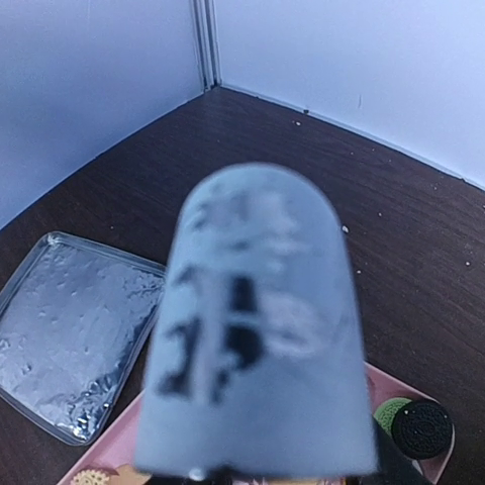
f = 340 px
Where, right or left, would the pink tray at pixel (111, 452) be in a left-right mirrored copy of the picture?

right

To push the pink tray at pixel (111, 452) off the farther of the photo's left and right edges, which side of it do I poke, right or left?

left

